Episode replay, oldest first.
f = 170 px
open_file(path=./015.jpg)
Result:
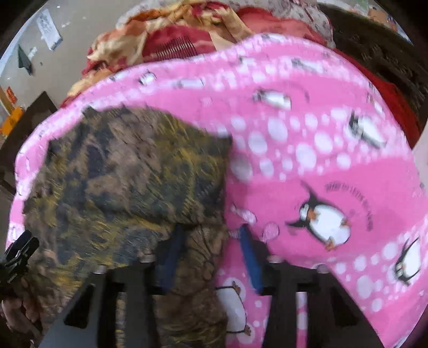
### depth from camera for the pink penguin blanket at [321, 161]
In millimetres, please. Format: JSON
{"value_mm": 116}

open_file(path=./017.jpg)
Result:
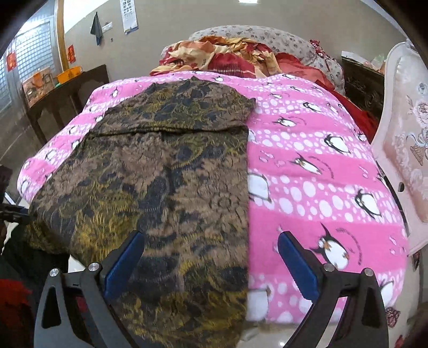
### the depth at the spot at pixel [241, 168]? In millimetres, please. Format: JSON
{"value_mm": 219}

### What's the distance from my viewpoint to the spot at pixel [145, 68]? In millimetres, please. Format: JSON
{"value_mm": 1249}

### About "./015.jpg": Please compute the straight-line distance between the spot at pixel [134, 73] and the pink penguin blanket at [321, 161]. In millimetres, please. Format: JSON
{"value_mm": 382}

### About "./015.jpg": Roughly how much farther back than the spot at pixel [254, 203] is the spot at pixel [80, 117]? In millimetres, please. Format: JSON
{"value_mm": 71}

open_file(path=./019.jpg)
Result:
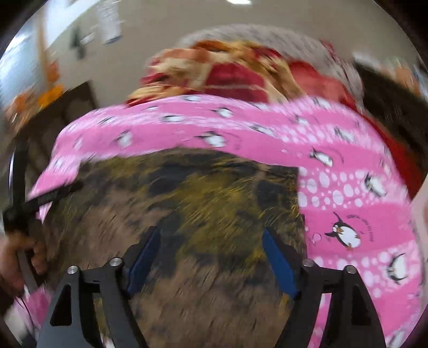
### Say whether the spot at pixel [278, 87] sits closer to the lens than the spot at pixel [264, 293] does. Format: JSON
{"value": false}

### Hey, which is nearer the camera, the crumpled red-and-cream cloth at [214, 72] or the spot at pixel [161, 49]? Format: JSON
{"value": "crumpled red-and-cream cloth at [214, 72]"}

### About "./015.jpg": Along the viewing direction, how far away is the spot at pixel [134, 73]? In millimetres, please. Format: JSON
{"value_mm": 273}

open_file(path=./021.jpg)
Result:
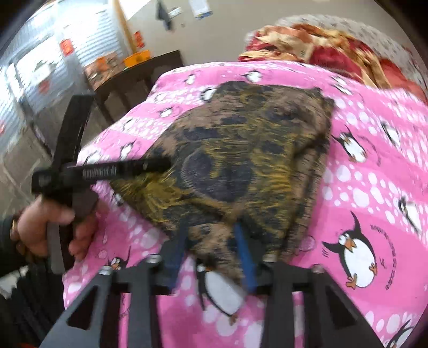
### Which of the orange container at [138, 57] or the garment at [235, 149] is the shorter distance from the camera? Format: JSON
{"value": "garment"}

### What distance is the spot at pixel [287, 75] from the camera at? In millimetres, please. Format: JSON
{"value_mm": 235}

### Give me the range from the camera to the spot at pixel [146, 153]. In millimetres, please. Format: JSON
{"value_mm": 202}

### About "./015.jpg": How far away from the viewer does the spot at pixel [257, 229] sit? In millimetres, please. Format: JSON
{"value_mm": 122}

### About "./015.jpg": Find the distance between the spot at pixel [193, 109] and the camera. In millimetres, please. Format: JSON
{"value_mm": 160}

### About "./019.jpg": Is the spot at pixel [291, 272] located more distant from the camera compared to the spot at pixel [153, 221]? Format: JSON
{"value": false}

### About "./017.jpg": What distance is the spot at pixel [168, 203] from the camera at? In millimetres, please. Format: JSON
{"value_mm": 185}

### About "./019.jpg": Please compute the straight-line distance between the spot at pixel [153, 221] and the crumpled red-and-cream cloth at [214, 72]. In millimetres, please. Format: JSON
{"value_mm": 644}

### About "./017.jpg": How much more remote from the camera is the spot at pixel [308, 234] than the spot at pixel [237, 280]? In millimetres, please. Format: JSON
{"value_mm": 33}

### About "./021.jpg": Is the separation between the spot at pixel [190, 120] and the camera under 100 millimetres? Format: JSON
{"value": false}

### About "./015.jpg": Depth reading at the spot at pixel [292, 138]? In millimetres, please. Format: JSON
{"value_mm": 131}

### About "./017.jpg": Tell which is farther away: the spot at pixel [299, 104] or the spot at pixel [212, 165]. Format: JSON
{"value": "spot at pixel [299, 104]"}

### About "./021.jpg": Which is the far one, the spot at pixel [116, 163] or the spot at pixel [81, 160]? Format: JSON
{"value": "spot at pixel [81, 160]"}

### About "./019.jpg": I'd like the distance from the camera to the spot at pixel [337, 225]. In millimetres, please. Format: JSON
{"value_mm": 167}

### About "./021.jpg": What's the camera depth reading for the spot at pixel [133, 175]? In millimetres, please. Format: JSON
{"value_mm": 141}

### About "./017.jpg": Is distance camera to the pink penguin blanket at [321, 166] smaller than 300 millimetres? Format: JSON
{"value": true}

